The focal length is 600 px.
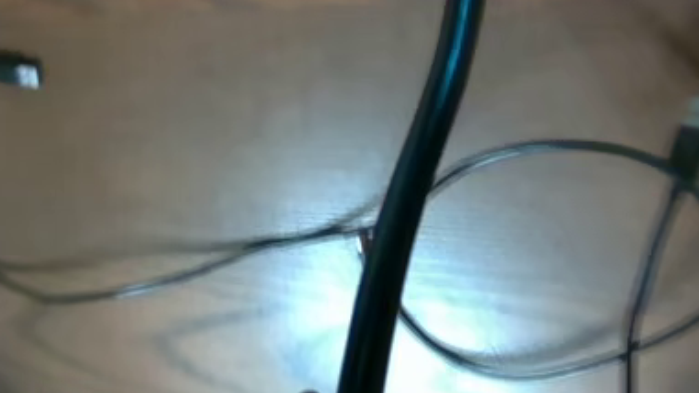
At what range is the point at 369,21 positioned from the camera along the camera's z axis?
31.9 centimetres

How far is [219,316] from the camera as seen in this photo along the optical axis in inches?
15.34

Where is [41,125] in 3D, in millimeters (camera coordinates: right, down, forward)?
(-198, -45, 375)

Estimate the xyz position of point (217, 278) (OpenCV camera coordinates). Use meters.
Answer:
(-0.086, 0.053, 0.381)

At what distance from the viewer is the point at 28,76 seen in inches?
14.30

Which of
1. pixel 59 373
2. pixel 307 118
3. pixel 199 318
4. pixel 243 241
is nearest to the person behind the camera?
pixel 307 118

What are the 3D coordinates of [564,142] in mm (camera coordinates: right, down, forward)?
(111, -28, 317)

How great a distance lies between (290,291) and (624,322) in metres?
0.20

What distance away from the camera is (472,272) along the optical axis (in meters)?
0.35

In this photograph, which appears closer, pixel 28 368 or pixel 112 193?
pixel 112 193

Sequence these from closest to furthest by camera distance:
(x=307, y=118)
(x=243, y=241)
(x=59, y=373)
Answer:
1. (x=307, y=118)
2. (x=243, y=241)
3. (x=59, y=373)

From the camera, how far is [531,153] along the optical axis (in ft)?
1.05

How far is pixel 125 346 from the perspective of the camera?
1.353 ft

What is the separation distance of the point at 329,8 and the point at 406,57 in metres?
0.05

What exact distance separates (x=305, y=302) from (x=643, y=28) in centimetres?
23.7

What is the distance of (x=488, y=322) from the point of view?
353 millimetres

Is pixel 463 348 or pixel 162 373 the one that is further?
pixel 162 373

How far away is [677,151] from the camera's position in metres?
0.31

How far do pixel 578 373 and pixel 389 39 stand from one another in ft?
0.73

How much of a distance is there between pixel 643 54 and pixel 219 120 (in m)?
0.23

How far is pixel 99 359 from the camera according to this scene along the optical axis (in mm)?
420

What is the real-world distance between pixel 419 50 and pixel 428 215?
0.09 meters

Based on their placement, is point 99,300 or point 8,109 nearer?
point 8,109
